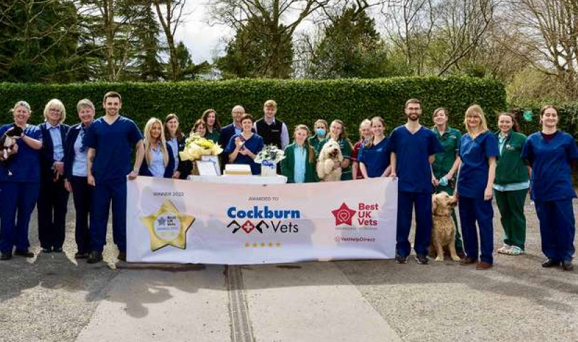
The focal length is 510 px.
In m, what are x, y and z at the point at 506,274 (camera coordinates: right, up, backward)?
(2.37, -1.13, -5.69)

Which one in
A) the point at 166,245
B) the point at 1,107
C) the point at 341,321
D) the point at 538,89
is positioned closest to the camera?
the point at 341,321

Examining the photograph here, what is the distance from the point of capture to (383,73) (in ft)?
68.0

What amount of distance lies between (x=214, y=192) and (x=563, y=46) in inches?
732

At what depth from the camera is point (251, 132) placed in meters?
7.58

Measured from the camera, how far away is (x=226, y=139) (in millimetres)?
8560

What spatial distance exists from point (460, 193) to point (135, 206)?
12.3 feet

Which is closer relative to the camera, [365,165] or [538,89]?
[365,165]

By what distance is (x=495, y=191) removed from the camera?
6.95 metres

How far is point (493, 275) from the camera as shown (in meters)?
5.66

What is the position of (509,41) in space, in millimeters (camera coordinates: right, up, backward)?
(9146, 5369, -21607)

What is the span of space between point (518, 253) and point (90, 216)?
538 centimetres

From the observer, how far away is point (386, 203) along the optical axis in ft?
20.3

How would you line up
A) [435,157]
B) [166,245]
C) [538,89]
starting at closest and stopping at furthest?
[166,245] < [435,157] < [538,89]

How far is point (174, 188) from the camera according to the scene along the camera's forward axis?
19.2 feet

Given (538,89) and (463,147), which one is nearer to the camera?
(463,147)

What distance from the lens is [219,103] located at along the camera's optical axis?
14.1 m

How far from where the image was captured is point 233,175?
6426mm

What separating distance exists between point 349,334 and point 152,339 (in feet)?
4.83

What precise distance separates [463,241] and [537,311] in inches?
72.7

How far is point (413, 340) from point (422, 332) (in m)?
0.19

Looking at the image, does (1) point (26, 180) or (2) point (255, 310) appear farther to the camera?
(1) point (26, 180)

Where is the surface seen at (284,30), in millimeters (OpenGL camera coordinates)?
(-198, 5940, -21612)
